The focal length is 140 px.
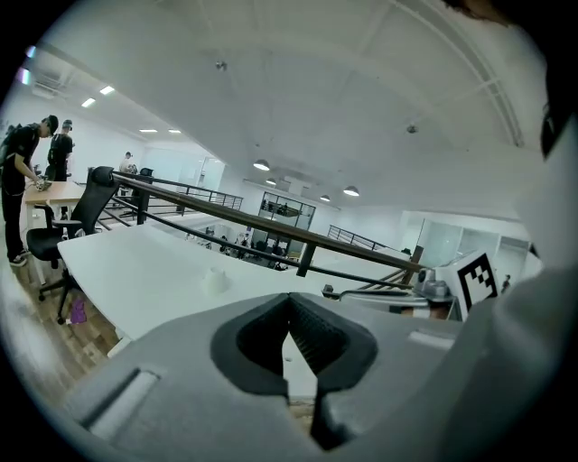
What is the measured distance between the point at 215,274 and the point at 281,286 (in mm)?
342

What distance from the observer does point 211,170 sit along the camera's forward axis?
5.221m

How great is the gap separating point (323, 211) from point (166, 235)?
7.845 meters

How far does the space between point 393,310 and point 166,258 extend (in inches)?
31.54

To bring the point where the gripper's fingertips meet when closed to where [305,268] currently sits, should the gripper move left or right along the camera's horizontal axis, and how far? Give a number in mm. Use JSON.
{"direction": "right", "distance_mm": 107}

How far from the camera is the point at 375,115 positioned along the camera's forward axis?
87.79 inches

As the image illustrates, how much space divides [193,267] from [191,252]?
0.163 metres

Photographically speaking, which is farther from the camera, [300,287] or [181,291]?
[300,287]

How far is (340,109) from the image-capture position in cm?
245.8

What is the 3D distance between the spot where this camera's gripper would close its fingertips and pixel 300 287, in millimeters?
666

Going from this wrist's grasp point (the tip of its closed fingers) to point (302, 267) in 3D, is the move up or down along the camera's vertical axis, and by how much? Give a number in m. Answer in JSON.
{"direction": "down", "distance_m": 0.214}

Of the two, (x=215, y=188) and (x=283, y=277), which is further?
(x=215, y=188)

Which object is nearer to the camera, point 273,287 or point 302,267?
point 273,287

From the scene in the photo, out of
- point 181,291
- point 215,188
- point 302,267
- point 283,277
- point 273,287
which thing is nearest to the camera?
point 181,291

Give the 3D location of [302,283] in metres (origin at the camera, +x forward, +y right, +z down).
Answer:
(0.768, 0.076, 0.322)

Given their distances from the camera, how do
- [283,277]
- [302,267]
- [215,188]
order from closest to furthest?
[283,277]
[302,267]
[215,188]

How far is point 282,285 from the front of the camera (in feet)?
2.239

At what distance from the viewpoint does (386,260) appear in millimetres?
918

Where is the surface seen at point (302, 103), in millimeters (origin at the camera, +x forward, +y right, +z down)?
(2573, 331, -3036)

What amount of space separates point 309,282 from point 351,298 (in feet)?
2.285

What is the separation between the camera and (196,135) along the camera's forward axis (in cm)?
265.4

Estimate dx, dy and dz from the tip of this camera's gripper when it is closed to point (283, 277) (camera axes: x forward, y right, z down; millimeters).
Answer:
(666, -44, 231)

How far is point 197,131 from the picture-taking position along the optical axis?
8.411 ft

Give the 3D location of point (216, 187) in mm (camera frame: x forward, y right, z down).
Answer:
(5380, -3169, -1833)

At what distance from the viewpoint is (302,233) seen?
0.873 m

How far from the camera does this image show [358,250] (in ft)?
2.924

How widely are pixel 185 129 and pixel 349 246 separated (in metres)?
3.917
